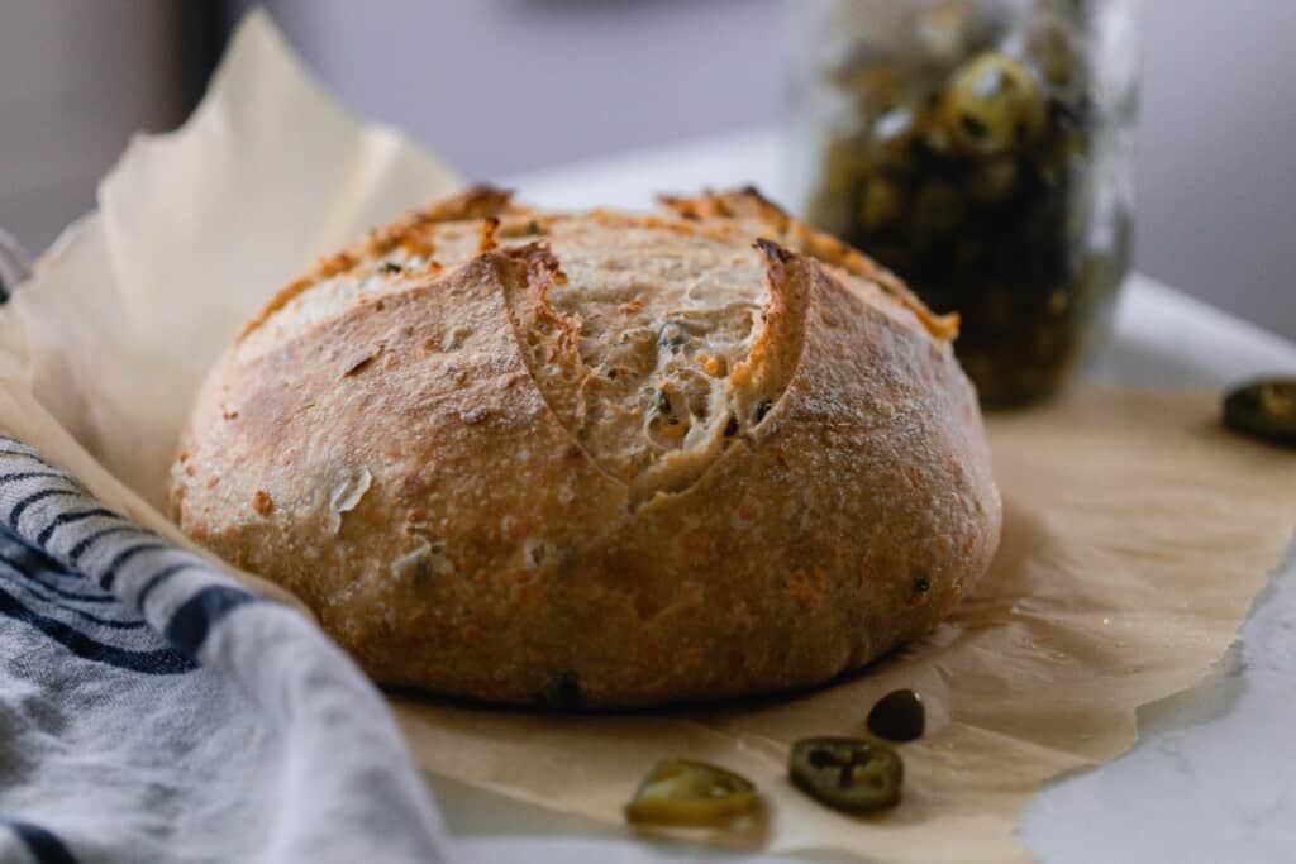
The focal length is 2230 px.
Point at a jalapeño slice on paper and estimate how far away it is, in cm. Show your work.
Position in the image: (690, 795)
Opposite edges: (627, 805), (754, 792)
Span in pixels = √((754 − 627)² + (805 − 792)²) = 128 px
Real span ≈ 2.8 cm
Depth = focal length × real span ÷ span in pixels = 2230 × 2.8 ÷ 128 = 48.8 cm
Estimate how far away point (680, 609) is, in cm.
51.5
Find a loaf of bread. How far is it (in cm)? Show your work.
Position in the image: (598, 453)
Opposite edges: (182, 440), (986, 467)
Span in pixels = √((986 − 182)² + (467 − 440)²) = 804 px
Real span ≈ 19.3 cm
Depth = focal length × real span ÷ span in pixels = 2230 × 19.3 ÷ 804 = 53.5 cm
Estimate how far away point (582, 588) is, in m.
0.512
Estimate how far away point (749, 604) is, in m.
0.520
